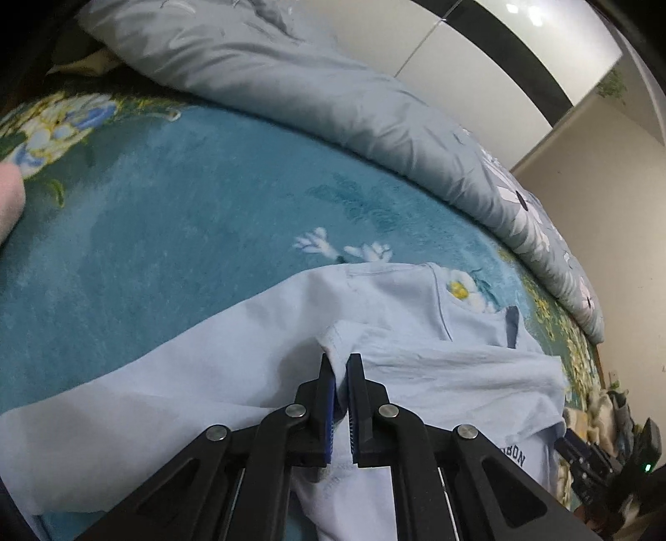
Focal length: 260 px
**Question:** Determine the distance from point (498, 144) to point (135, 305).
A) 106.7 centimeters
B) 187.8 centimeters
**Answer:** B)

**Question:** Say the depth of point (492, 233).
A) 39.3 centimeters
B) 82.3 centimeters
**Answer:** A)

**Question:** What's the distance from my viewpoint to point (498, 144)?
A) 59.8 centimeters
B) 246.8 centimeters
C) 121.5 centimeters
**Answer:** C)

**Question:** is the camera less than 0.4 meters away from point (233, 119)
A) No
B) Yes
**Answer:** B)

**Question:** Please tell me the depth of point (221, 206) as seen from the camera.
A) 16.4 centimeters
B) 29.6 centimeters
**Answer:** A)

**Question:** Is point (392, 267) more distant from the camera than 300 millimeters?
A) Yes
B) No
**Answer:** B)

